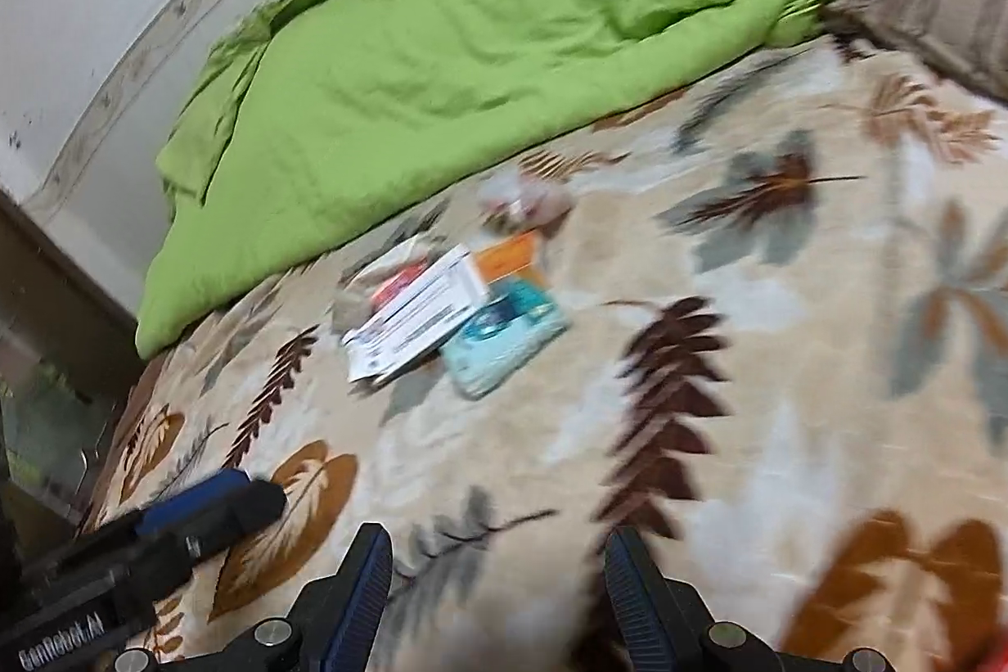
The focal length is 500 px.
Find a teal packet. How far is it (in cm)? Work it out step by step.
Pixel: (506, 336)
Edge pixels: (448, 376), (546, 292)
Size in pixels = sqrt((546 - 448)^2 + (376 - 292)^2) = 129 px
Actual size: about 7.9 cm
Distance = focal length * actual size / size in pixels = 500 * 7.9 / 129 = 30.6 cm
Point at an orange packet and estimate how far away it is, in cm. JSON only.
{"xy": [510, 254], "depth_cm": 34.2}
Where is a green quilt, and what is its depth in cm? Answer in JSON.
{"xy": [474, 37], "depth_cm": 52.3}
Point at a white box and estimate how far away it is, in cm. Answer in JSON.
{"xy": [420, 315], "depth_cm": 34.7}
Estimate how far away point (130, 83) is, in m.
0.718
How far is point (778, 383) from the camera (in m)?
0.203
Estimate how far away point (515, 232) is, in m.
0.411
